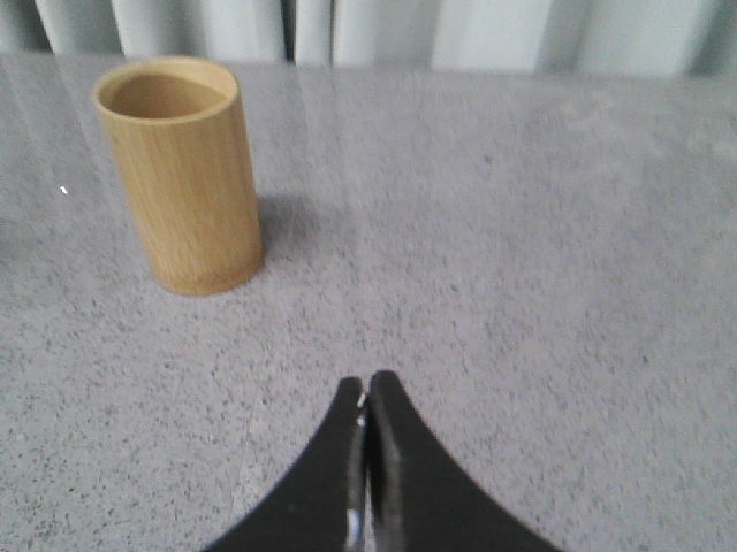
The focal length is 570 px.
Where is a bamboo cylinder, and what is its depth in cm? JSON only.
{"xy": [190, 123], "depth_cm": 30.5}
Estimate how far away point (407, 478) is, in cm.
7.6
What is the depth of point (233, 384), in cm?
33.0
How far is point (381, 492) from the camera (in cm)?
8.9
